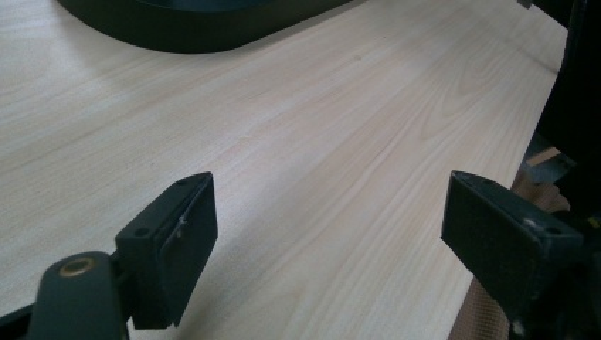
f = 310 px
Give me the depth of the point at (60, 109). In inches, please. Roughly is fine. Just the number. 6
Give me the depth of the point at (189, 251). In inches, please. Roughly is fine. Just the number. 3
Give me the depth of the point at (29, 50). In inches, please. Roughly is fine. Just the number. 6
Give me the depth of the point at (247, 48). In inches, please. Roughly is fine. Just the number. 8
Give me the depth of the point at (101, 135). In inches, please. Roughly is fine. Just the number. 6
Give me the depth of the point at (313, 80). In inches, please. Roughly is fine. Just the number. 8
